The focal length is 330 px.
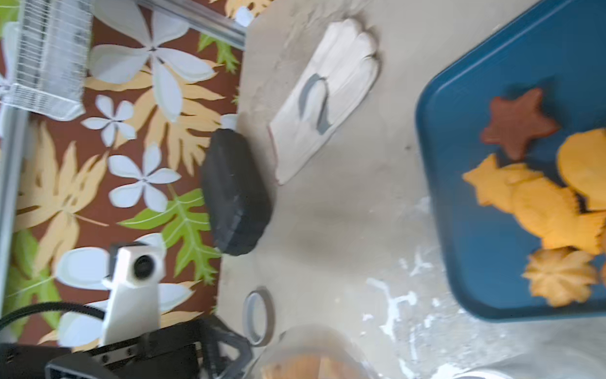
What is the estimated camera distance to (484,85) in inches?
12.15

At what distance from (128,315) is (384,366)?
267 millimetres

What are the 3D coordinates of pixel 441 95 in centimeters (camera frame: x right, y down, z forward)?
(14.0, -8.7, 34.4)

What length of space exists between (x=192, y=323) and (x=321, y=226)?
22.6cm

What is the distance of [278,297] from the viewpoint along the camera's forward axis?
1.778 ft

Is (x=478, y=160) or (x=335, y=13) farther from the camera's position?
(x=335, y=13)

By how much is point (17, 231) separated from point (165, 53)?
17.76 inches

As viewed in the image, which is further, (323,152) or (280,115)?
(280,115)

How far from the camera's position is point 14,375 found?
25.8 centimetres

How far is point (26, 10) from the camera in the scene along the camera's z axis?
1.912 feet

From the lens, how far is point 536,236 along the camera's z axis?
10.01 inches

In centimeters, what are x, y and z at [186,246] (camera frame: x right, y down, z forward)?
(-27.9, 12.8, 76.5)

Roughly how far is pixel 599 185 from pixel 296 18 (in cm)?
53.2

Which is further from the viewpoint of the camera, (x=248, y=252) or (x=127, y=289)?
(x=248, y=252)

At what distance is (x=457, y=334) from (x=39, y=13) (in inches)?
31.14

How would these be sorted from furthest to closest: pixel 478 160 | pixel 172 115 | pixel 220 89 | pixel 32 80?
pixel 220 89 > pixel 172 115 > pixel 32 80 > pixel 478 160

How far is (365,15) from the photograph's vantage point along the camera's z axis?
462mm

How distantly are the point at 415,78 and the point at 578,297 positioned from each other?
0.25 m

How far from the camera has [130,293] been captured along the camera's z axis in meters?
0.28

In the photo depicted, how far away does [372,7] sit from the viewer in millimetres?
453

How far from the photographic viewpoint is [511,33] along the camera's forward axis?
11.51 inches

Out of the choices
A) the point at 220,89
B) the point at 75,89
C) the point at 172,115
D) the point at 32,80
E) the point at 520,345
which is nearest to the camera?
the point at 520,345

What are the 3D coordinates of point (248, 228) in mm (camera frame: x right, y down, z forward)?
(-99, 66, 583)
